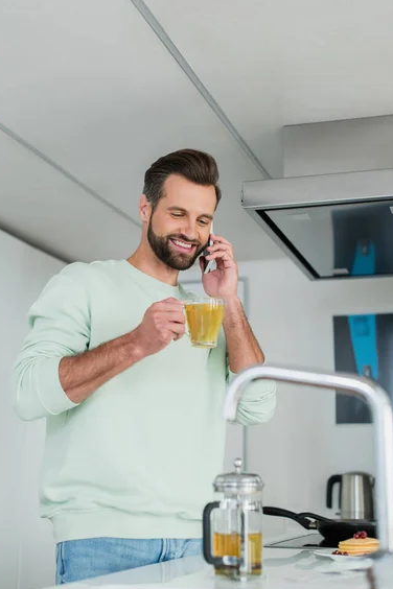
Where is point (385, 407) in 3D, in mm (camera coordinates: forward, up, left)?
(1004, -138, -230)

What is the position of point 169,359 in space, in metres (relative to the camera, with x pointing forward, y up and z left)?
(1.78, -0.14, 0.06)

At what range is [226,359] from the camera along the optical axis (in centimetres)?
192

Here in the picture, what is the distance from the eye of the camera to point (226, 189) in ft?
10.2

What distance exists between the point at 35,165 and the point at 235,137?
0.74 meters

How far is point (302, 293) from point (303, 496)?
3.14 ft

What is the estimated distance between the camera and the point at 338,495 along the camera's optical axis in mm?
3723

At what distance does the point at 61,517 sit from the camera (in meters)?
1.60

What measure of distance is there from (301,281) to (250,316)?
307mm

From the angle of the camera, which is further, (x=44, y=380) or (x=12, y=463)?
(x=12, y=463)

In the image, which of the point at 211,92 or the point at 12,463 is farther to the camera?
the point at 12,463

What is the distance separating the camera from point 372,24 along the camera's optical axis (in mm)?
1923

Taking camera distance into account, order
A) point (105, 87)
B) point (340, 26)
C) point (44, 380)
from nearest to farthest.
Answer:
point (44, 380) → point (340, 26) → point (105, 87)

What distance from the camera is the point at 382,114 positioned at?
2.43 metres

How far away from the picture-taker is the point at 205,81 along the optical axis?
7.36 feet

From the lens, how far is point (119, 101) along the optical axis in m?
2.36

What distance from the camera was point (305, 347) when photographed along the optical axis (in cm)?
394

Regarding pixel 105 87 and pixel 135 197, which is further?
pixel 135 197

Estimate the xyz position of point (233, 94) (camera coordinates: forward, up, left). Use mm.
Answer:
(2322, 563, -104)

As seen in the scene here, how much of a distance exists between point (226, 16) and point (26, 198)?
4.98ft

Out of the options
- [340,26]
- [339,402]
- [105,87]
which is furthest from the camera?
[339,402]

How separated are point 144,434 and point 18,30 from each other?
3.36ft

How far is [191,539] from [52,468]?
12.5 inches
